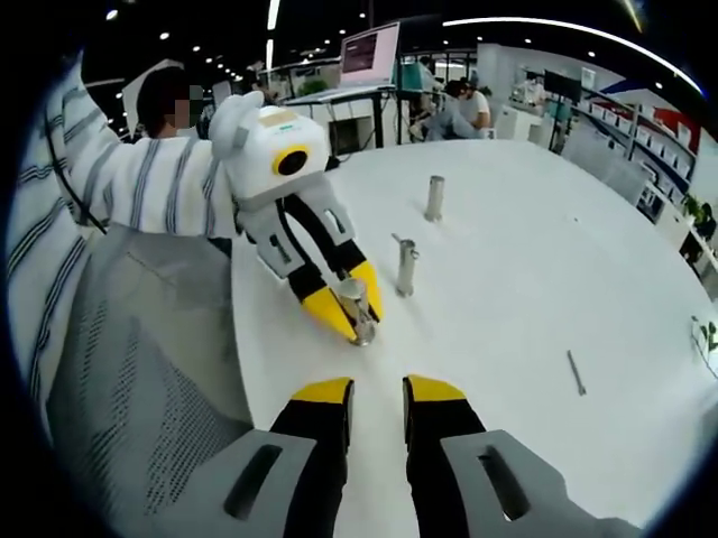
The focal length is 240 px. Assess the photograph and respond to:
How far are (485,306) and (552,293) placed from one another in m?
0.102

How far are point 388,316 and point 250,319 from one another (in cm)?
14.4

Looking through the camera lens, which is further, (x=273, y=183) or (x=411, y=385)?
(x=273, y=183)

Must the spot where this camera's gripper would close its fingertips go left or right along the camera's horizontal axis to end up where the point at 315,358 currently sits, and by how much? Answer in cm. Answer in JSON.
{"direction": "left", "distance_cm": 5.2}

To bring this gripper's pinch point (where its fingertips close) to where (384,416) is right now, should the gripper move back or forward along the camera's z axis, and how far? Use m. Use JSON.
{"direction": "forward", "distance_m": 0.033}

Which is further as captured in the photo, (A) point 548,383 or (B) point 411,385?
(A) point 548,383

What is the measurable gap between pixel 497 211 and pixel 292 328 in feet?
1.158

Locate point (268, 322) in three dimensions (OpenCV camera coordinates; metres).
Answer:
(-0.104, 0.049, 0.224)

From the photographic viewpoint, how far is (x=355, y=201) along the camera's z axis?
1.253 feet

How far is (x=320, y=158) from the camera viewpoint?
0.508 feet

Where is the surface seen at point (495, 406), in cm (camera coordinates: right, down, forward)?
(10.1, 10.8, 15.3)

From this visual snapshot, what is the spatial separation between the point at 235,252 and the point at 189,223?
120 millimetres

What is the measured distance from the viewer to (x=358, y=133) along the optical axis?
2.087 metres

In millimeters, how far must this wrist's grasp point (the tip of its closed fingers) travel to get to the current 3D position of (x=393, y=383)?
60

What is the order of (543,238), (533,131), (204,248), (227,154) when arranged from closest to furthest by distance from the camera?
1. (227,154)
2. (204,248)
3. (543,238)
4. (533,131)

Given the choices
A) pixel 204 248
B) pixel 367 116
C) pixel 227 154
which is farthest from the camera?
pixel 367 116

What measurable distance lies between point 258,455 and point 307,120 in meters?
0.175

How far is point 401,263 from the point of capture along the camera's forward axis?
0.698 feet

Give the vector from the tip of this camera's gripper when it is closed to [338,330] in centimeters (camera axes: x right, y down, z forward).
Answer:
(-2.7, -2.1, 4.2)

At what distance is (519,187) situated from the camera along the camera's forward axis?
41.9cm

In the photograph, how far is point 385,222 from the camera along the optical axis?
33.2cm

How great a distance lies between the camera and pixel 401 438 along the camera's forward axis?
0.475 ft

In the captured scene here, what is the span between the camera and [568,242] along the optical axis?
11.38 inches

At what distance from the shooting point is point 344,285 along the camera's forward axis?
16.0 cm

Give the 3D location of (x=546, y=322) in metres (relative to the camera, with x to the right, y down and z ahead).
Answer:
(0.188, 0.052, 0.200)

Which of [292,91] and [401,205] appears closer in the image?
[401,205]

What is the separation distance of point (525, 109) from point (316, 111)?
3.965 m
